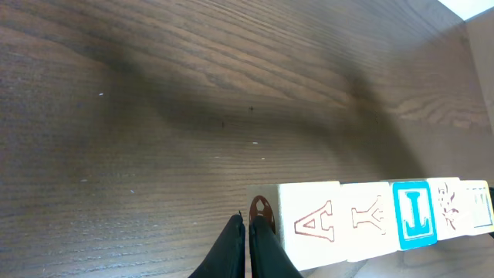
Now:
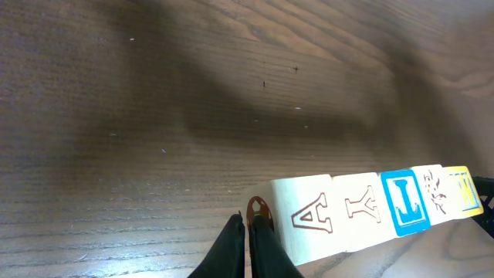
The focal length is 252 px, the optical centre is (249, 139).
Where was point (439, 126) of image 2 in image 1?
[385, 147]
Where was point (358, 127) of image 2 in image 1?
[311, 155]
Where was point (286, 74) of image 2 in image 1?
[243, 114]
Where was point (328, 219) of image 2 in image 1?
moved
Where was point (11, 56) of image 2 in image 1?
out of view
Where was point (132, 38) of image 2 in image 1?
[101, 93]
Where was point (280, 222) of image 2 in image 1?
moved
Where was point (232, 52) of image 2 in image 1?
[193, 99]
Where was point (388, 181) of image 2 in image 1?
moved
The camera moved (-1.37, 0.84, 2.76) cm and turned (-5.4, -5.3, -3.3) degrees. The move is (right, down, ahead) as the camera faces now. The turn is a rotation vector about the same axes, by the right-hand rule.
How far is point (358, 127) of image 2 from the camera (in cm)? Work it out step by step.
Same point in image 1: (311, 155)
Lens distortion: small
With the camera's turn undone = (311, 155) rotated by (5.4, 5.3, 3.3) degrees = (336, 136)
Shift in x = 336 - 358 = -22 px
Pixels from centre = 336 - 249 = 87 px
Depth = (focal length · move right - pixels from centre · move ahead) / shift = (252 · (-1.37) - 87 · 2.76) / (-22) = (-345.24 - 240.12) / (-22) = -585.36 / (-22) = 26.6 cm
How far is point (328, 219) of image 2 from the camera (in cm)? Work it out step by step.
Same point in image 1: it moved, so can't triangulate
Estimated depth ≈ 10.0 cm
